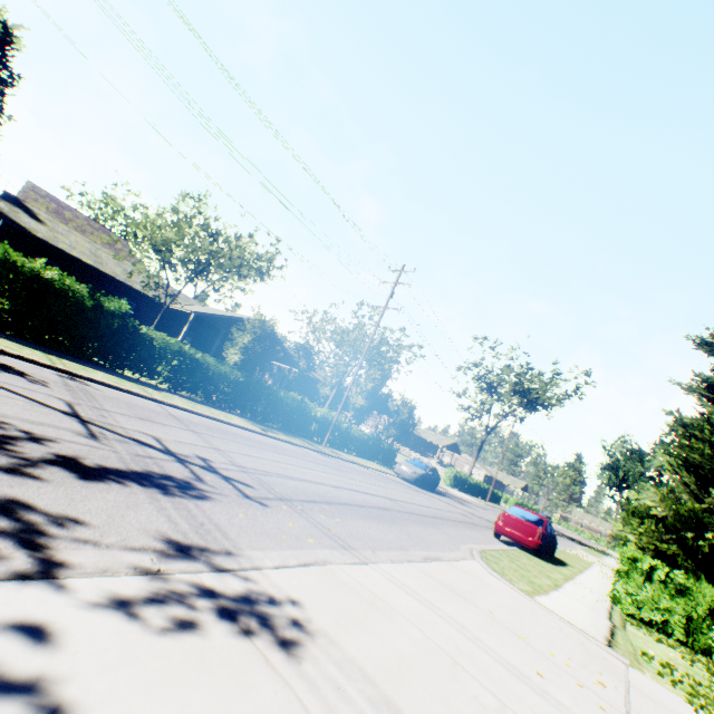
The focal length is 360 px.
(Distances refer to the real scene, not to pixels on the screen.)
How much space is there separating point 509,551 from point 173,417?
11.8m

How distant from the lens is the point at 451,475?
40.2m

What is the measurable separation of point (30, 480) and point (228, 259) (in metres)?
16.1

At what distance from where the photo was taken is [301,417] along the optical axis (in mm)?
21297

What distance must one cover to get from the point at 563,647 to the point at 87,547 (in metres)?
6.69

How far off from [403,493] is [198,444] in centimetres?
1068

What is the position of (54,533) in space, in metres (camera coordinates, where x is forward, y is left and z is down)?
(2.91, 2.47, 1.44)

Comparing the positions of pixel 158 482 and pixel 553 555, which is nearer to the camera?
pixel 158 482

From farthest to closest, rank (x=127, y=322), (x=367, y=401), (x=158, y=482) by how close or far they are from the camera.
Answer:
(x=367, y=401) > (x=127, y=322) > (x=158, y=482)

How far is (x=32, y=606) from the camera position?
2164 mm

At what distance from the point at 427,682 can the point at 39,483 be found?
4.13 m

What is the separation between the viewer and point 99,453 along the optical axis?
5.07 m

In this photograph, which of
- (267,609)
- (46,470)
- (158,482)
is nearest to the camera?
(267,609)

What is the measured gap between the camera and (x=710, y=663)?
922 cm

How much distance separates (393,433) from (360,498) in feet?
76.5

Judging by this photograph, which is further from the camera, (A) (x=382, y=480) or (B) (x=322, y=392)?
(B) (x=322, y=392)

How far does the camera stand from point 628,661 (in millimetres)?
6156

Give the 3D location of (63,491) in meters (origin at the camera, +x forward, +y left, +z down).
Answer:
(3.62, 2.98, 1.36)

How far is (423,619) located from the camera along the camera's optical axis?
13.8 feet

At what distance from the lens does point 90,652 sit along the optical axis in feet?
6.68

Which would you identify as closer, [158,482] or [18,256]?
[158,482]

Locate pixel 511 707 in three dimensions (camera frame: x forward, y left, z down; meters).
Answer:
(3.32, -1.44, 3.27)

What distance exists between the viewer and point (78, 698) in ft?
5.76
